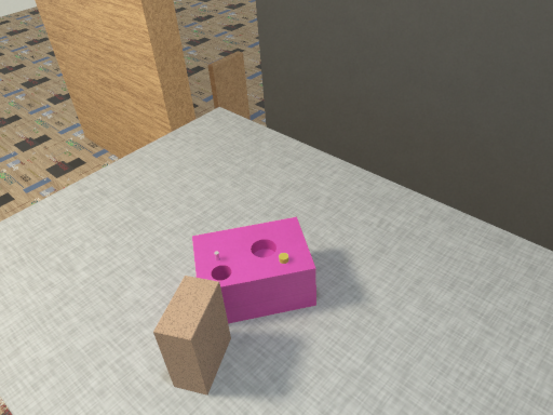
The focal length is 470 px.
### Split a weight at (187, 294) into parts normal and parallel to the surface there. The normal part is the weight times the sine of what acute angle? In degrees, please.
~90 degrees.

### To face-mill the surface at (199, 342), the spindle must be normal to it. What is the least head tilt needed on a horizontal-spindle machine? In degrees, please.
~0 degrees.

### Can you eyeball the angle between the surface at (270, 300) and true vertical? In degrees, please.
~0 degrees.

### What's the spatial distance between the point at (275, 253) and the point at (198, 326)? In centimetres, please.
~17.0 centimetres.

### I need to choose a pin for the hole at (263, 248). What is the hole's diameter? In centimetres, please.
~3.6 centimetres.

